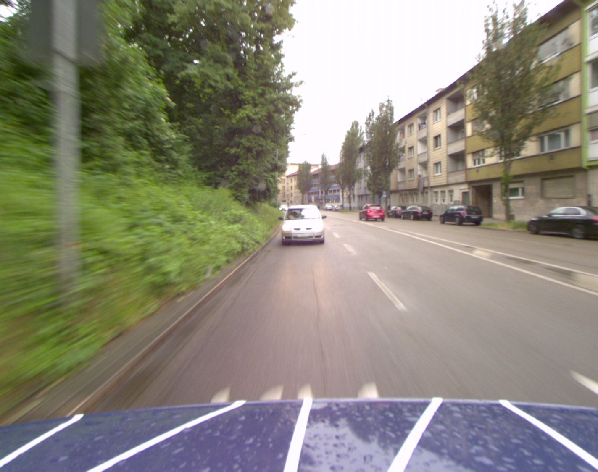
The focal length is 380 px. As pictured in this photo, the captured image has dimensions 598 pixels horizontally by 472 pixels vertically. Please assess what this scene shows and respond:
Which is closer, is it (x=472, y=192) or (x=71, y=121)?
(x=71, y=121)

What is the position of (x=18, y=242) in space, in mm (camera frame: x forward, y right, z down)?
(3966, -2834, 51)

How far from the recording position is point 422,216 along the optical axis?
35428 mm

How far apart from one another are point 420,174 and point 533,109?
2201 cm

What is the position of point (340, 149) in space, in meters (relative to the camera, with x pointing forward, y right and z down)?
(77.19, 8.55, -17.92)

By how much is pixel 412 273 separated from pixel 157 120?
458 inches

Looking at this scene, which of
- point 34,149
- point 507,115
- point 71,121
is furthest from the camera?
point 507,115

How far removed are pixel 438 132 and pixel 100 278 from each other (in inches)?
1626

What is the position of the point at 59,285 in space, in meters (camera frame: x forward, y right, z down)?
(3.75, -2.27, 0.46)

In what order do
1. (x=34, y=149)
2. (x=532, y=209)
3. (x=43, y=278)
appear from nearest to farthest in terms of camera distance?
(x=43, y=278), (x=34, y=149), (x=532, y=209)

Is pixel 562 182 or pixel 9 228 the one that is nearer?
pixel 9 228

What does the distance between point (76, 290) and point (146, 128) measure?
11.9 meters

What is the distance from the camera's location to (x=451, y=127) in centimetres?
3808

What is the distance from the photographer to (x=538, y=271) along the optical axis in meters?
8.84

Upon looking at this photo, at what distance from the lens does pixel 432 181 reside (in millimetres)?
42456

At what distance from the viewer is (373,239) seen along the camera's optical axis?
1739 cm

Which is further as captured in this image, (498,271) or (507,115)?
(507,115)

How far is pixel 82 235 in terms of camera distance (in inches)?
185

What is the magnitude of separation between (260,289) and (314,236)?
783cm

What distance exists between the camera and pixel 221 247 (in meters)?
9.38

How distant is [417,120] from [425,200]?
33.5ft

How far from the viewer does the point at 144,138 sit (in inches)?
579

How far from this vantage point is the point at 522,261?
1027 centimetres
